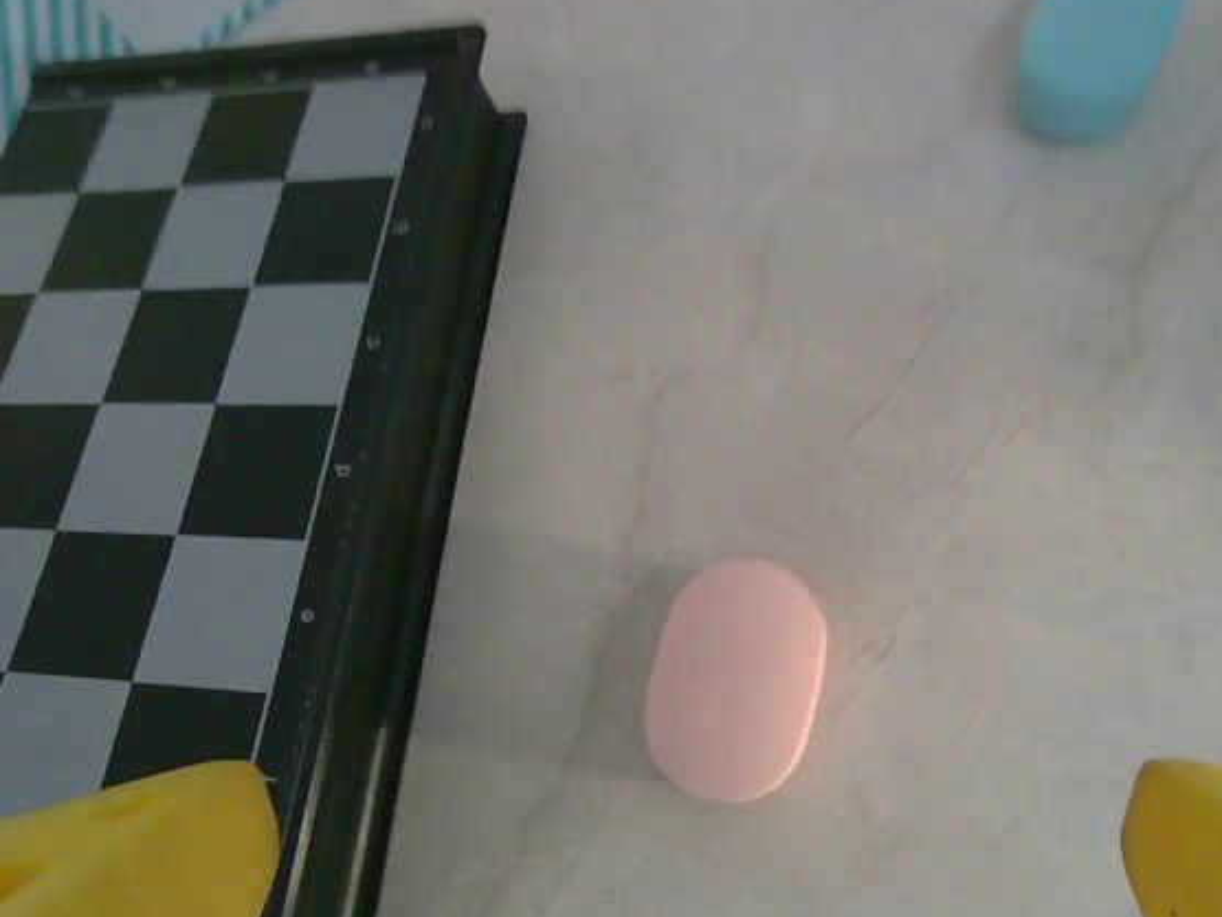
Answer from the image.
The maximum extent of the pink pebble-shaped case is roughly 5.9 cm.
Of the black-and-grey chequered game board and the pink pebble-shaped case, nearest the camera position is the pink pebble-shaped case.
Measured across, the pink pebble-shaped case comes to 4.2 cm.
